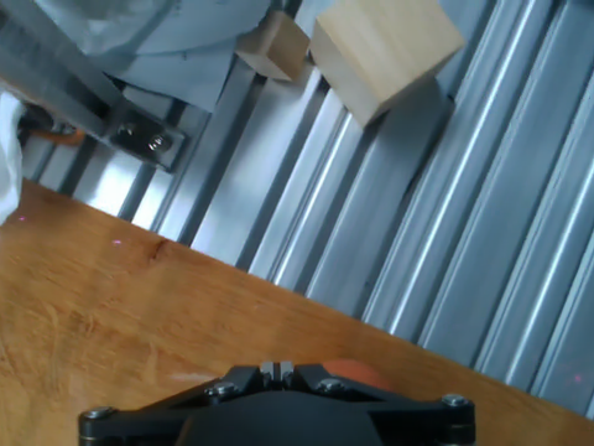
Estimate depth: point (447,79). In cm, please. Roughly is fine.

37

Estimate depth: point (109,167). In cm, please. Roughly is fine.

35

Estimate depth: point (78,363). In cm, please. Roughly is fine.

34

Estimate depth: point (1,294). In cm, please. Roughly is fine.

34

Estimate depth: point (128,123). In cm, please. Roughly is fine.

32

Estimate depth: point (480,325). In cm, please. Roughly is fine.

36

